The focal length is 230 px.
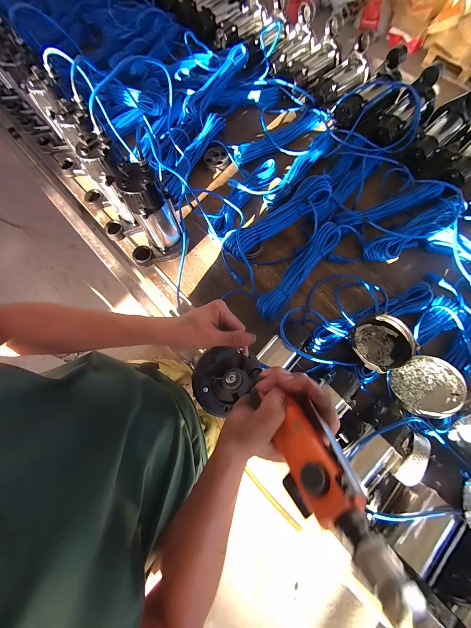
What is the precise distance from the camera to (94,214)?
0.791 m

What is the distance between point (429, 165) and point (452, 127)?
0.180 m

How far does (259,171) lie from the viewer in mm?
775

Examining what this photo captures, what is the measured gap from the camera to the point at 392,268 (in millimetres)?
698

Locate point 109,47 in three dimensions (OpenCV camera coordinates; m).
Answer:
(-0.578, -1.219, 1.048)

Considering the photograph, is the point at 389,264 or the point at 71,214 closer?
the point at 389,264

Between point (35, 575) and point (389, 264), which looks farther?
point (389, 264)

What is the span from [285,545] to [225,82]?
2.218 metres

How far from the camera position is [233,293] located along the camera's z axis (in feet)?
2.204

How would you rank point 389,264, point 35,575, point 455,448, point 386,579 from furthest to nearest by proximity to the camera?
point 389,264
point 455,448
point 35,575
point 386,579

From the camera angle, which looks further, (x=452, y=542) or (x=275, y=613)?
(x=275, y=613)

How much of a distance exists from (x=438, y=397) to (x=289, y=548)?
51.29 inches

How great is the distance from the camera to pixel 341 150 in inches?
31.19

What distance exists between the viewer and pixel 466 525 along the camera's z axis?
436 millimetres

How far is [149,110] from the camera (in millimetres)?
846

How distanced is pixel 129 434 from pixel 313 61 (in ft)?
4.458

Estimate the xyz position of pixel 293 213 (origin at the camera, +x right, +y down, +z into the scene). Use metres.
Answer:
(0.173, -0.299, 0.680)

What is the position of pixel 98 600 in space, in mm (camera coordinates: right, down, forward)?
(-109, 229, 183)

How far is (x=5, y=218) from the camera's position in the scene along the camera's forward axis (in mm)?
2004

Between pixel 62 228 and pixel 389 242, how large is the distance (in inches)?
88.83

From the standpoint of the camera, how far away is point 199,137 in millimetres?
809

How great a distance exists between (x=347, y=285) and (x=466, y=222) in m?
0.439

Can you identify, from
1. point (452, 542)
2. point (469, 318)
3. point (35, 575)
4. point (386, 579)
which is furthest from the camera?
point (469, 318)
